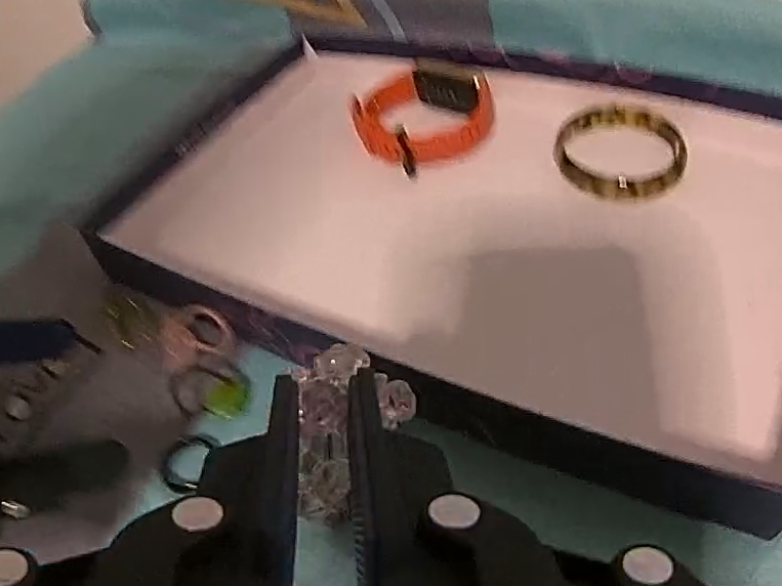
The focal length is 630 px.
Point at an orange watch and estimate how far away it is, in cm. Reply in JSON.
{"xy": [442, 87], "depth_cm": 31.1}
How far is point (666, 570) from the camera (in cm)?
6.3
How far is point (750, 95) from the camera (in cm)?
22.9
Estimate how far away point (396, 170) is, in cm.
29.6
